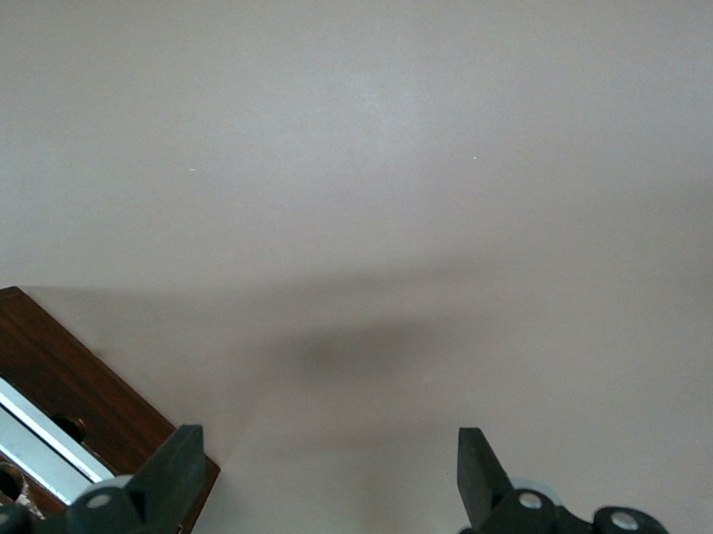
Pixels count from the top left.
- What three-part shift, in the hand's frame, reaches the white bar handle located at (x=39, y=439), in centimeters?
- left: 28.7 centimeters, down: 14.3 centimeters, forward: 22.1 centimeters
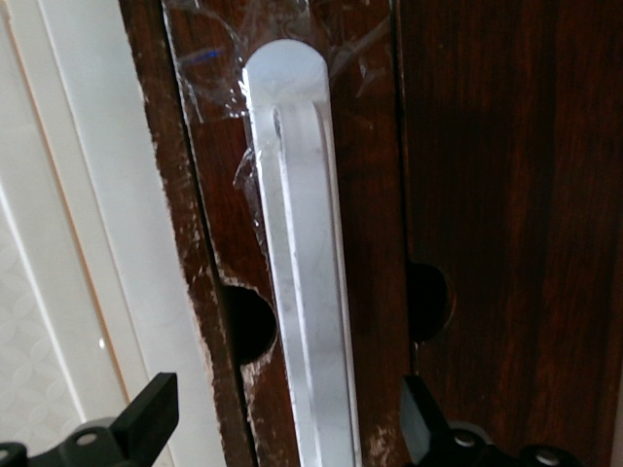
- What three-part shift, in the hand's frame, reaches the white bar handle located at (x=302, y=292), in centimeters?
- right: 0.7 centimeters, up: 3.2 centimeters, back: 0.5 centimeters
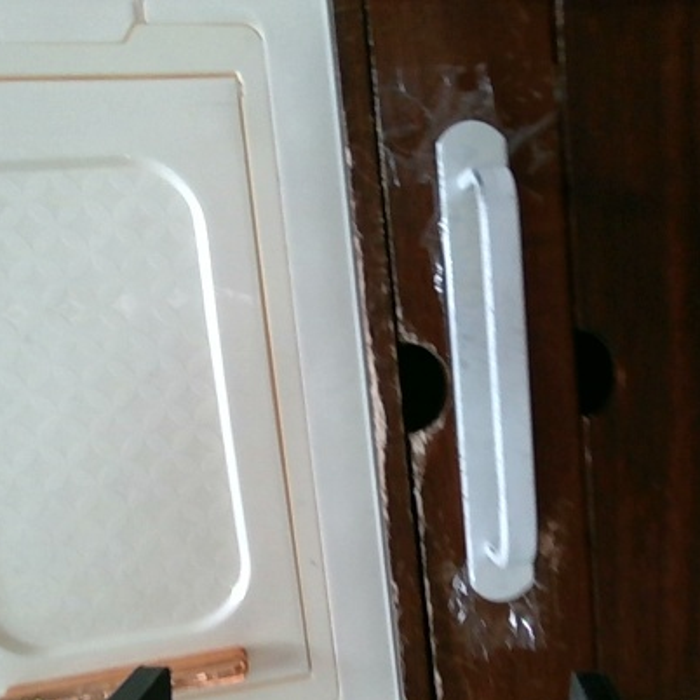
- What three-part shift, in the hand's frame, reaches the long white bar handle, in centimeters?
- right: 4.1 centimeters, up: 6.0 centimeters, forward: 13.2 centimeters
